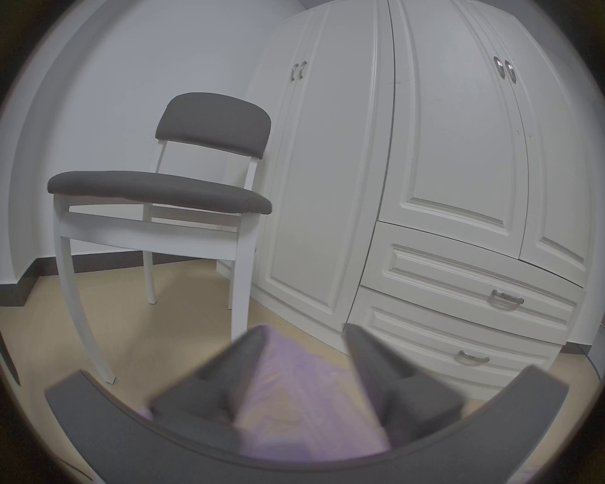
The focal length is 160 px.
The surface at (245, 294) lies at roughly 228 mm from the camera.
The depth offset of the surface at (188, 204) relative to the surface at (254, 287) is -545 mm.
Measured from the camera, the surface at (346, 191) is 449 mm away.
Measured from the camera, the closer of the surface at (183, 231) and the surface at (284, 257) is the surface at (183, 231).
